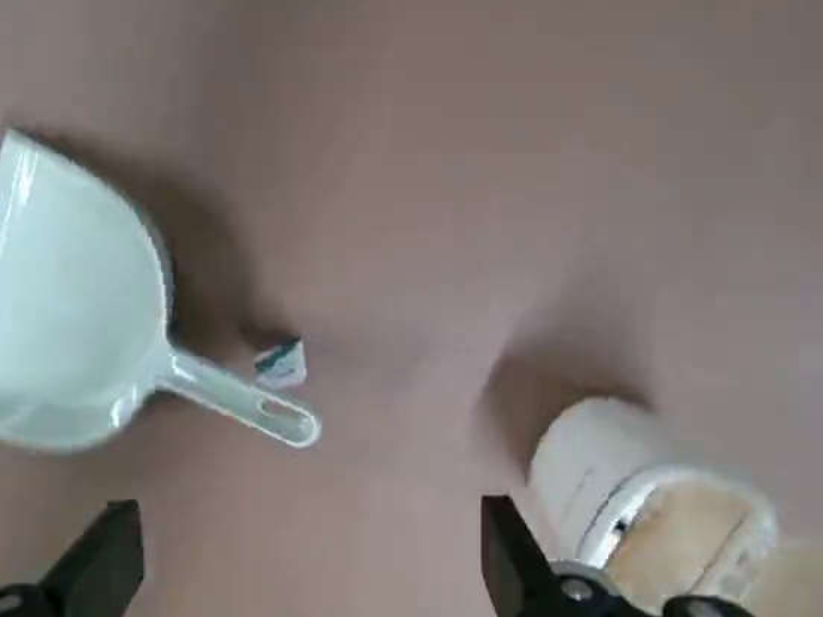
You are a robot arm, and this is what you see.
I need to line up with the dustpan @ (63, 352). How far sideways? About 8.9 inches to the left, I think.
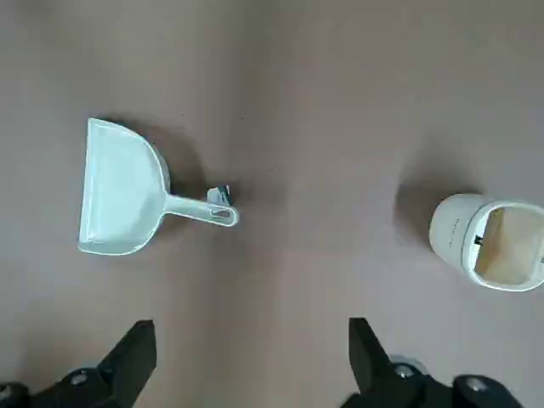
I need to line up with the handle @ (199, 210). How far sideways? About 4.2 inches to the left, I think.
